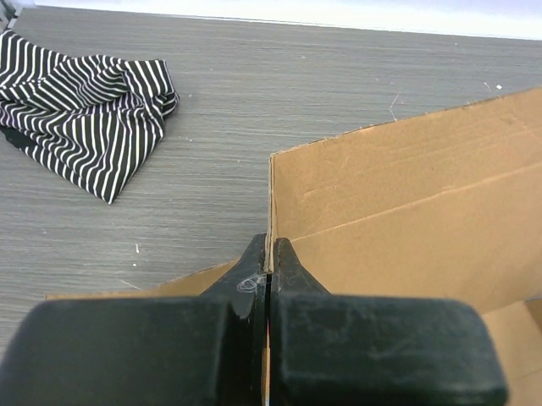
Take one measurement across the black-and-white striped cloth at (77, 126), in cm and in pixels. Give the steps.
True size: about 14.0 cm
Edge pixels: (67, 178), (91, 55)
Apparent size = sqrt((91 - 67)^2 + (178 - 55)^2) = 125 px
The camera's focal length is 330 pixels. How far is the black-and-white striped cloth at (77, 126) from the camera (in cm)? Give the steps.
Distance = focal length * true size / apparent size = 330 * 14.0 / 125 = 37.0 cm
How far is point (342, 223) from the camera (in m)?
0.19
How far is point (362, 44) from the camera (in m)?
0.50
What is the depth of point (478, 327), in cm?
3.3
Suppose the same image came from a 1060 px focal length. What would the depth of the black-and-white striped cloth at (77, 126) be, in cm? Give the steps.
Distance = focal length * true size / apparent size = 1060 * 14.0 / 125 = 118.7 cm
